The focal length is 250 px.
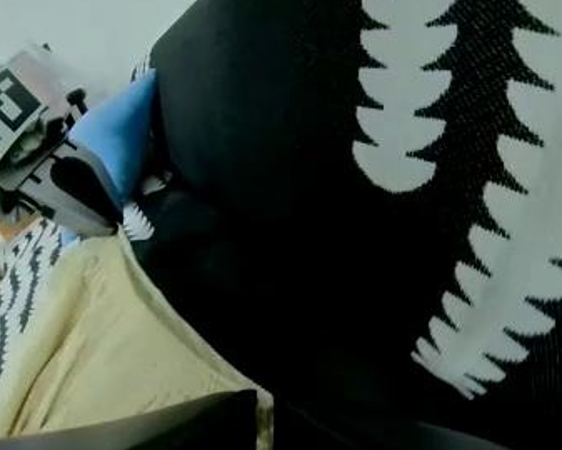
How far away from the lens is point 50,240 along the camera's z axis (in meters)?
0.46

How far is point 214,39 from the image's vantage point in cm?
23.0

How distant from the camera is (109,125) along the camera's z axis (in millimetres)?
398

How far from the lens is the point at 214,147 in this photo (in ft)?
0.95

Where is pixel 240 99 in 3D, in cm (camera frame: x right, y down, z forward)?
(-3.4, -11.3, 21.7)

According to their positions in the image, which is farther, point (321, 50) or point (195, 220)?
point (195, 220)

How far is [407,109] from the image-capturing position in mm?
107

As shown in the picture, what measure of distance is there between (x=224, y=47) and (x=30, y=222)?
2.859 feet

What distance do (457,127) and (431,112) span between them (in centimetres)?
1.3

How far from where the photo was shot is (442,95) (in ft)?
0.30

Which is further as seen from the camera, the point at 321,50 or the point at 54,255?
the point at 54,255

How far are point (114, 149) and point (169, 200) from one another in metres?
0.14

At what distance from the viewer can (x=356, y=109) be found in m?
0.13

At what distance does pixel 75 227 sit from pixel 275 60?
9.07 inches

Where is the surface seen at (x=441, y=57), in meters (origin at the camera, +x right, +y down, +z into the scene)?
(0.066, -0.071, 0.088)

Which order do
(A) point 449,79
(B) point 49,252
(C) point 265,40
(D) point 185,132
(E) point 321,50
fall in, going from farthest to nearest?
(B) point 49,252 → (D) point 185,132 → (C) point 265,40 → (E) point 321,50 → (A) point 449,79

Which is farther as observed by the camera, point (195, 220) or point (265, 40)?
point (195, 220)

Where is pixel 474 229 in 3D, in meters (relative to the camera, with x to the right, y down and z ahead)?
(0.084, -0.001, 0.096)

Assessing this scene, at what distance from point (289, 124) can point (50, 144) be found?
23.3cm

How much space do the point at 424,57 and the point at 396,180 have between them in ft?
0.19

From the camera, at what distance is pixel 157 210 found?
41.6cm

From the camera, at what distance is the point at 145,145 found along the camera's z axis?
463mm

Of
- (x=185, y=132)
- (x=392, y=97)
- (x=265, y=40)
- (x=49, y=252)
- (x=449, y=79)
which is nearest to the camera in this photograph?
(x=449, y=79)
